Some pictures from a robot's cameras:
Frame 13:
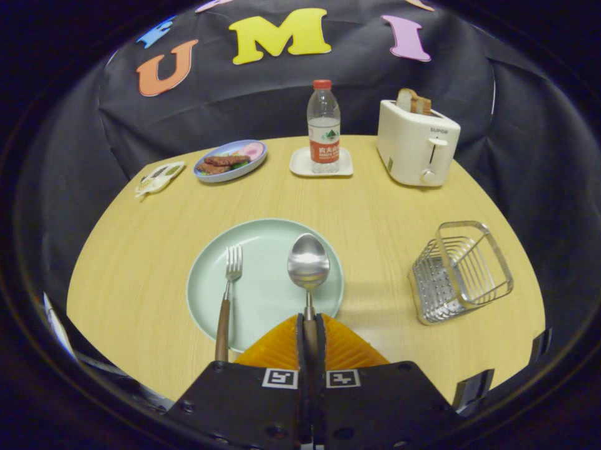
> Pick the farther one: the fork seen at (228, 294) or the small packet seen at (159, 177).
the small packet
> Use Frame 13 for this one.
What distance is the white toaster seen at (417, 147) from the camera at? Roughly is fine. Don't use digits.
twenty-nine centimetres
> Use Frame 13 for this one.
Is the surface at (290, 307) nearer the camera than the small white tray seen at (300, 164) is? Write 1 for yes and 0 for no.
1
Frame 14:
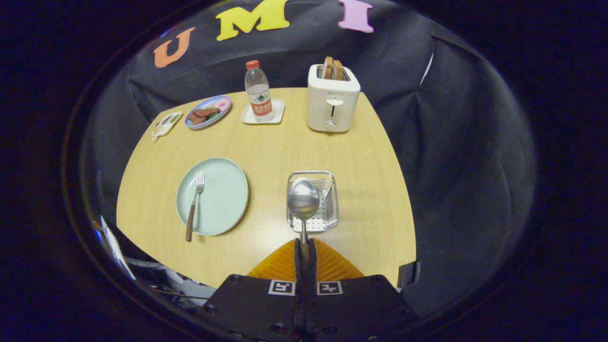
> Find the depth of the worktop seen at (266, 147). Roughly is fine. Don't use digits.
forty centimetres
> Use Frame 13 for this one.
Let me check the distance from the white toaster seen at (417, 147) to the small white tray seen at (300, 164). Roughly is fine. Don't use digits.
twenty-eight centimetres
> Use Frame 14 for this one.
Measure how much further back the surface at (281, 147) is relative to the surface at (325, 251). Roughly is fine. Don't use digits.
twenty-nine centimetres
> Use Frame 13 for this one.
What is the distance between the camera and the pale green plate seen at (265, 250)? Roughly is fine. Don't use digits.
thirty centimetres
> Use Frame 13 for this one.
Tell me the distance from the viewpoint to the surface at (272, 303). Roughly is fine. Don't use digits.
twenty-three centimetres
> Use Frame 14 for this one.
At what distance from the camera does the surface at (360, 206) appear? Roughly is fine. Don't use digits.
thirty-two centimetres
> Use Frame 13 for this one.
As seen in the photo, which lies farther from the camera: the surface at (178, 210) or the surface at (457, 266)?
the surface at (178, 210)
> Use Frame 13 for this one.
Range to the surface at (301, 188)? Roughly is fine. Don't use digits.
forty-one centimetres
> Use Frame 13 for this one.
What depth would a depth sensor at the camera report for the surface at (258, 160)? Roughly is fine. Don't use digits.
forty-seven centimetres
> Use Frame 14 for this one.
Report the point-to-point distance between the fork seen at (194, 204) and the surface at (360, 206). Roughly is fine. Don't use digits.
thirty-nine centimetres
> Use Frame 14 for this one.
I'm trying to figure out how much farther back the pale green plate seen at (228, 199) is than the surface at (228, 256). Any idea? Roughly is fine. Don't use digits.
seven centimetres
